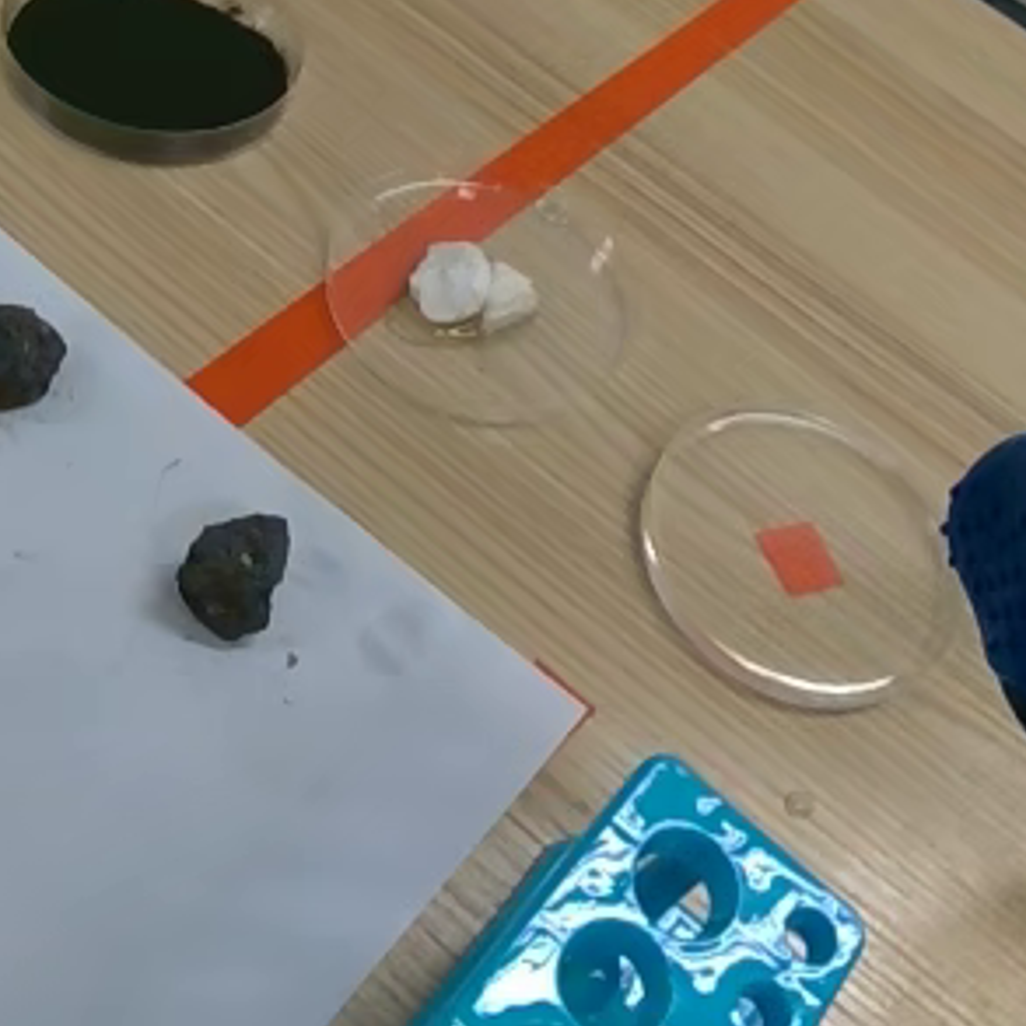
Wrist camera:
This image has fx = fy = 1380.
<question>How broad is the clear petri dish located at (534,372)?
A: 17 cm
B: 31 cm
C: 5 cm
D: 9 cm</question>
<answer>D</answer>
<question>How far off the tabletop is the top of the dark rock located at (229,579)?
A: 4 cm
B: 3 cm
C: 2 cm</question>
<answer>C</answer>
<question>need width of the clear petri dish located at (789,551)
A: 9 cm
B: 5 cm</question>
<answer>A</answer>
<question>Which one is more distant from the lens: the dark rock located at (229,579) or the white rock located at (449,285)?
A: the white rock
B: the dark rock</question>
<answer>A</answer>
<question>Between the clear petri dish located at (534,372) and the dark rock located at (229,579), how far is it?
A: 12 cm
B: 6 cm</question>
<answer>A</answer>
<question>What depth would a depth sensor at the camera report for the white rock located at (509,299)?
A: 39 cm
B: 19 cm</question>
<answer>A</answer>
